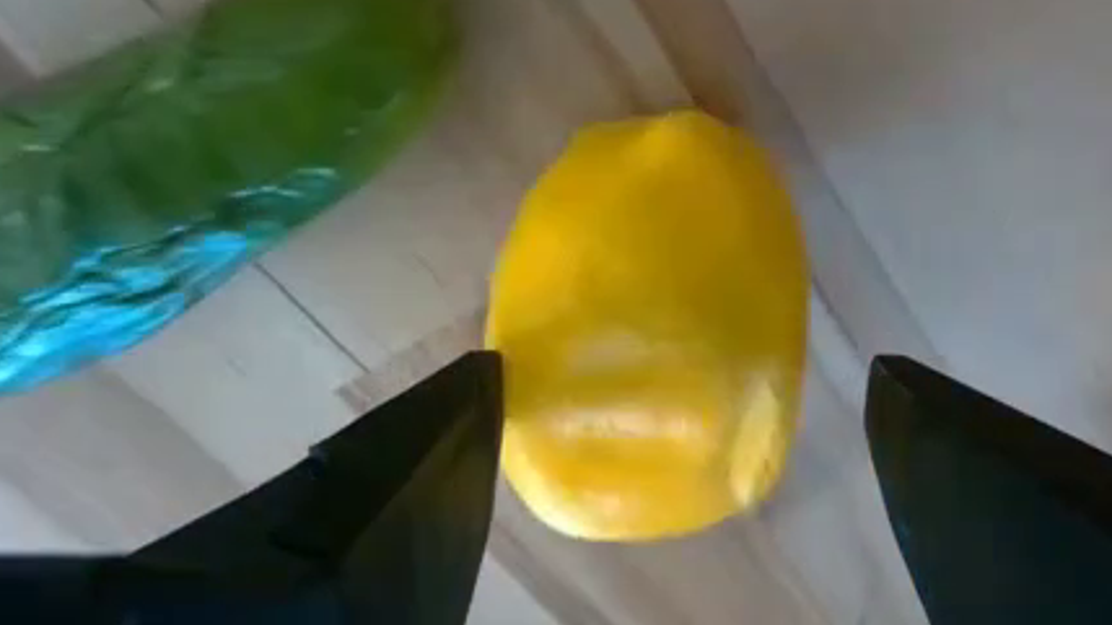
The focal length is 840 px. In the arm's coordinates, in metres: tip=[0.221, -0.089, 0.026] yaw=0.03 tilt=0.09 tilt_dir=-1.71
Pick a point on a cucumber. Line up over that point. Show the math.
Cucumber: pixel (89, 188)
Spot straight below the gripper: (702, 395)
Offset right in the image ≈ -0.078 m
Offset up in the image ≈ 0.027 m
Image right, in the arm's axes = (cos(yaw), sin(yaw)) = (cos(0.03), sin(0.03)) = (1.000, 0.030)
Image up, in the arm's axes = (-sin(yaw), cos(yaw)) = (-0.030, 1.000)
Move = offset right × image right + offset up × image up = -0.078 × (1.000, 0.030) + 0.027 × (-0.030, 1.000) = (-0.079, 0.025) m
Target = tip + move = (0.221, -0.089) + (-0.079, 0.025) = (0.142, -0.064) m
Length of the move = √((-0.079)² + 0.025²) = 0.083 m
Lined up to begin with (within 0.02 m)? 0.083 ≥ 0.02, so no
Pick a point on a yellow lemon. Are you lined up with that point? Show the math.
Yellow lemon: pixel (651, 325)
Spot straight below the gripper: (702, 395)
Offset right in the image ≈ -0.007 m
Offset up in the image ≈ 0.012 m
Image right, in the arm's axes = (cos(yaw), sin(yaw)) = (cos(0.03), sin(0.03)) = (1.000, 0.030)
Image up, in the arm's axes = (-sin(yaw), cos(yaw)) = (-0.030, 1.000)
Move = offset right × image right + offset up × image up = -0.007 × (1.000, 0.030) + 0.012 × (-0.030, 1.000) = (-0.007, 0.012) m
Target = tip + move = (0.221, -0.089) + (-0.007, 0.012) = (0.214, -0.077) m
Length of the move = √((-0.007)² + 0.012²) = 0.014 m
Lined up (within 0.02 m)? 0.014 < 0.02, so yes
